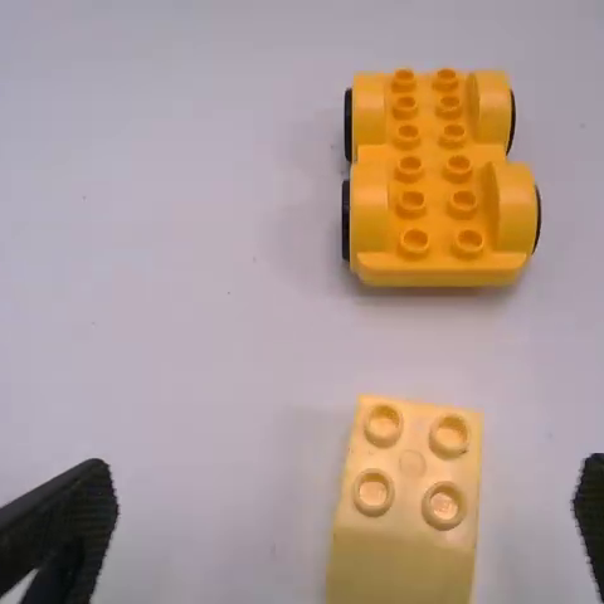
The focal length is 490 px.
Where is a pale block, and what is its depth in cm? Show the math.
Location: (409, 503)
Edges: (339, 498), (478, 511)
Apparent span = √((478 − 339)² + (511 − 498)²) = 140 px
Actual span ≈ 2.8 cm
Distance = focal length × actual span / apparent span = 490 × 2.8 / 140 = 9.8 cm
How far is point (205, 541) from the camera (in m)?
0.127
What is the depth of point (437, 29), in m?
0.245
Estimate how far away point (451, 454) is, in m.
0.103
